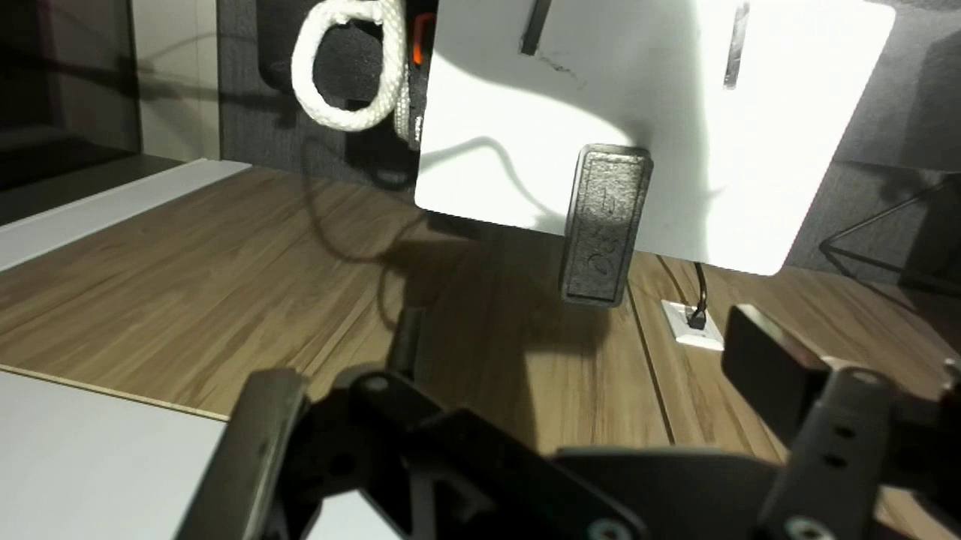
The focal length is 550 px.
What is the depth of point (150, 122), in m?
1.40
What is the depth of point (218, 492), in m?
0.08
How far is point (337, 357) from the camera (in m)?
0.71
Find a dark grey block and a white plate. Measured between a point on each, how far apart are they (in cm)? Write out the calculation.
Dark grey block: at (607, 224), depth ≈ 41.6 cm
White plate: at (496, 172), depth ≈ 44.2 cm
Difference in the image plane ≈ 9.3 cm
Depth difference = 44.2 − 41.6 = 2.6 cm
Straight-line distance = √(difference in the image plane² + depth difference²) = √(9.3² + 2.6²) = 9.7 cm
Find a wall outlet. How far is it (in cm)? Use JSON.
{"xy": [694, 327], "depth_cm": 93.3}
